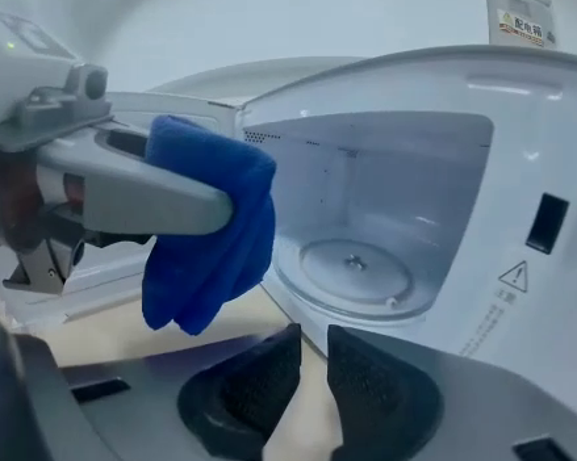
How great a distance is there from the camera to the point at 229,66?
1.03 m

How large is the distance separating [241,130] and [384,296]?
0.953 feet

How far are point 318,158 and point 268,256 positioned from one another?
0.28 metres

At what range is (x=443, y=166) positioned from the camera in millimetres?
259

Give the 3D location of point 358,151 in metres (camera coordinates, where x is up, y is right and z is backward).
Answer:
(0.172, 0.149, -0.394)

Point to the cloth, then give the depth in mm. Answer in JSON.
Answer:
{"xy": [212, 272], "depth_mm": 125}

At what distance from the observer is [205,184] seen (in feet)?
0.38

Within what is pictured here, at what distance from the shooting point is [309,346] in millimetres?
211

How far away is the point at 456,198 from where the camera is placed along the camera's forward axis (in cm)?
25.6

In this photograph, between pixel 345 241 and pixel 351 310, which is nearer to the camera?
pixel 351 310

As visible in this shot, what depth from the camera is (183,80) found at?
124.3cm

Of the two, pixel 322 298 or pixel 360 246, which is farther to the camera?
pixel 360 246

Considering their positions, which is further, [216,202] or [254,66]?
[254,66]

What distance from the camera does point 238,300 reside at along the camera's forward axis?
0.28 m

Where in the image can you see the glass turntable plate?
(354, 264)

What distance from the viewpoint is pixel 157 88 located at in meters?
1.39

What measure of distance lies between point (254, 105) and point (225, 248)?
18.7 centimetres

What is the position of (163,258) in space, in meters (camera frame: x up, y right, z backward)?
(-0.018, -0.081, -0.119)

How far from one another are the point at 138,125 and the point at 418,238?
0.47m
